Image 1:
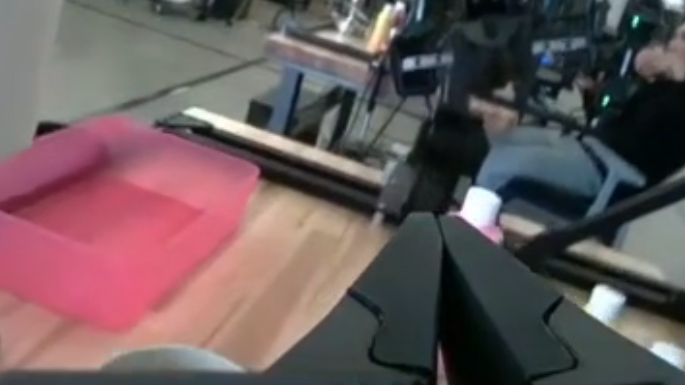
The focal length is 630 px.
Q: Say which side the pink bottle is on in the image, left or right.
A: right
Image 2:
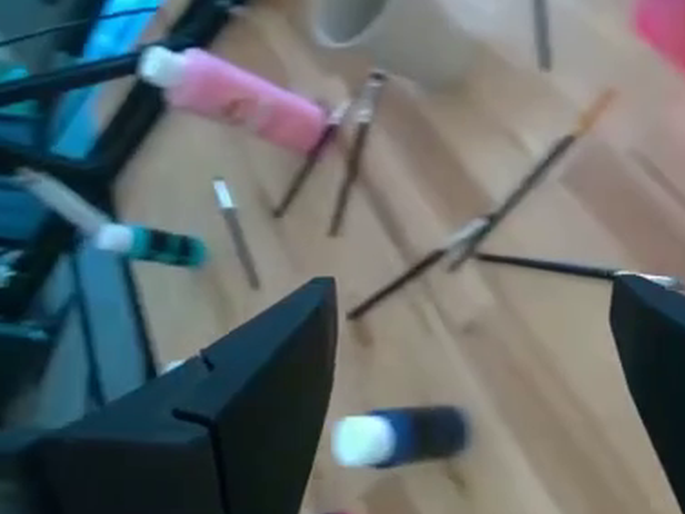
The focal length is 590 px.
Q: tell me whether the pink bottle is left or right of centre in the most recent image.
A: left
